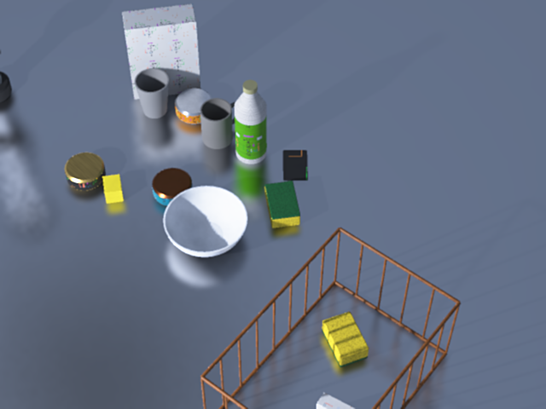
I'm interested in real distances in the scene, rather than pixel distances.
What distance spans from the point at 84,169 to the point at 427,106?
79.2 cm

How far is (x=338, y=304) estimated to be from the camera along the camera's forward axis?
2.149 metres

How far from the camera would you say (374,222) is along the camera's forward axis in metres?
2.273

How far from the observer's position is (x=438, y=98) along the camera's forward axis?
8.170 ft

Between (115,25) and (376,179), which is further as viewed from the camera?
(115,25)

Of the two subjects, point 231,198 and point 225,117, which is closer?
point 231,198

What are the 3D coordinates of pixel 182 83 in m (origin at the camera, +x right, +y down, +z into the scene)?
(-0.206, -0.276, 2.471)

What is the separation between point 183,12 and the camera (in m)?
2.347

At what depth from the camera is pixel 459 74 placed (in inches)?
99.88

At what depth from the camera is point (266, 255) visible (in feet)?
7.288

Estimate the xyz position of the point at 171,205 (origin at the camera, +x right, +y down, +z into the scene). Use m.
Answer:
(-0.209, 0.003, 2.232)

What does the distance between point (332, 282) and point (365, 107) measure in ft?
1.610

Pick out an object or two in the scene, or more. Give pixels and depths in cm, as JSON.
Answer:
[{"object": "bottle", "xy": [251, 124], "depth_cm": 226.6}, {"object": "sponge", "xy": [345, 339], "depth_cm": 205.9}]

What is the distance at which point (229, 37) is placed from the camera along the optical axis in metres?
2.610

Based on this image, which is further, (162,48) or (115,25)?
(115,25)

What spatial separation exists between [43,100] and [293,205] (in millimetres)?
659

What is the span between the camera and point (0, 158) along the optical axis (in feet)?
7.796

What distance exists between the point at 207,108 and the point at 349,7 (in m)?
0.528
